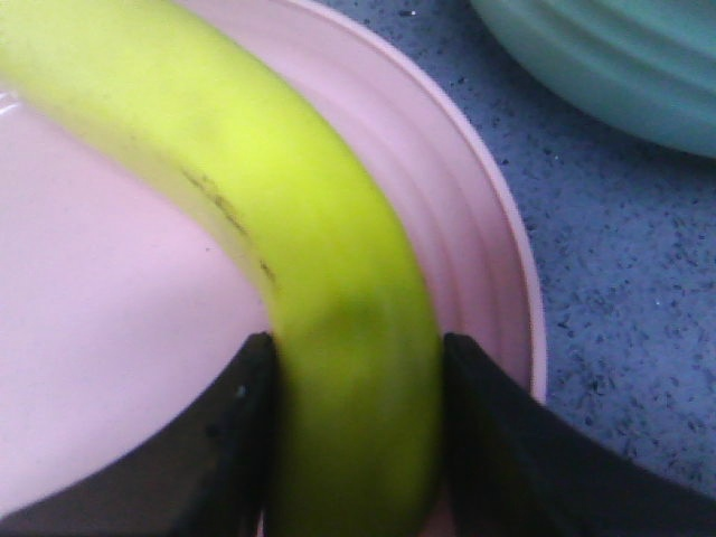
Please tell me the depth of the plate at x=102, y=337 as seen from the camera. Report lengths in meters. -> 0.142 meters
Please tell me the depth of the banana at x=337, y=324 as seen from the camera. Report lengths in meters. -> 0.104 meters
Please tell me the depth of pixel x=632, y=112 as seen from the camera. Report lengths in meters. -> 0.126 meters
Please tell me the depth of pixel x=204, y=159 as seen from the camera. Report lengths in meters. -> 0.114 meters
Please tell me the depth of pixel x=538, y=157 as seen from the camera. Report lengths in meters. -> 0.173 meters
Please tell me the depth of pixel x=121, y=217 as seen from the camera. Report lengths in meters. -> 0.154 meters
